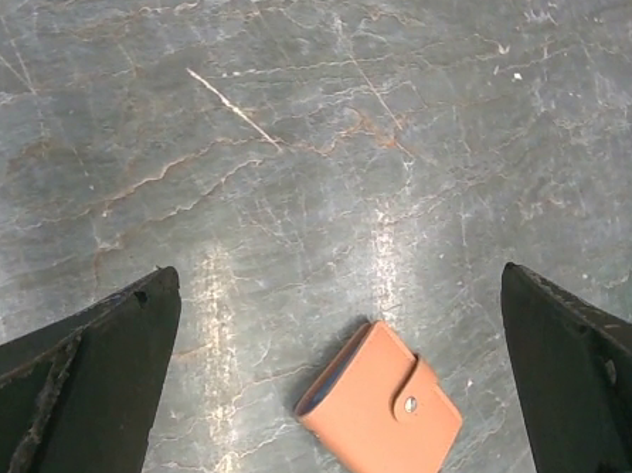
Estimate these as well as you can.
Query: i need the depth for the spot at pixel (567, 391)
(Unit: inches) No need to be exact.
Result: Approx. 4 inches
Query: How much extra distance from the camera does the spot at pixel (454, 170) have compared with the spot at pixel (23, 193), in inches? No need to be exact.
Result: Approx. 5 inches
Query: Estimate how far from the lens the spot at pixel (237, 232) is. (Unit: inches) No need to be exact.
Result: Approx. 12 inches
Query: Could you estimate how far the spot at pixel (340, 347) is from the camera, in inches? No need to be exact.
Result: Approx. 14 inches
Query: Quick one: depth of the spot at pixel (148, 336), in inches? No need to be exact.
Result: Approx. 5 inches
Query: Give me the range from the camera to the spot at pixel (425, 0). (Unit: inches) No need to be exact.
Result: Approx. 15 inches
